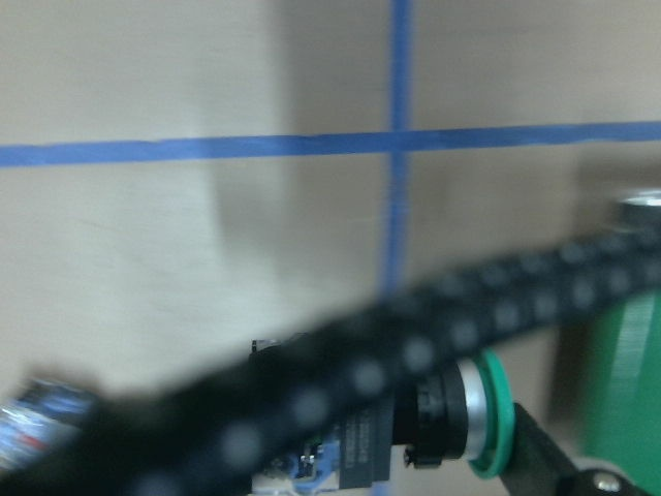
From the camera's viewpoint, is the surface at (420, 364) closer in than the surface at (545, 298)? Yes
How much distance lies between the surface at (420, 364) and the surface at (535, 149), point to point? Close to 16.1 centimetres.
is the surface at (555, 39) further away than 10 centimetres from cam Yes
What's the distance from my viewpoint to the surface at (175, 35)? Close to 21.2 centimetres.
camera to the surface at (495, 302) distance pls Approximately 15.7 centimetres.
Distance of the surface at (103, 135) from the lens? The depth is 22.1 centimetres.
